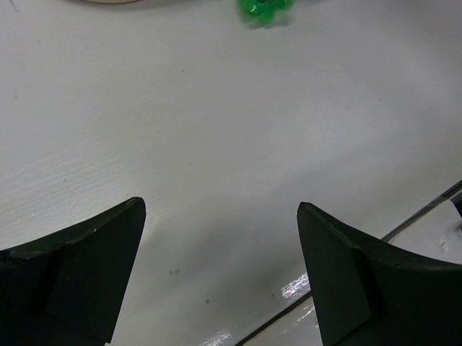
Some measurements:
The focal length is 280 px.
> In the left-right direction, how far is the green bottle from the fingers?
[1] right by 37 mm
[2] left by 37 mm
[1] right by 37 mm
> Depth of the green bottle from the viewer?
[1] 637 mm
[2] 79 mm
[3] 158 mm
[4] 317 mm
[4] 317 mm
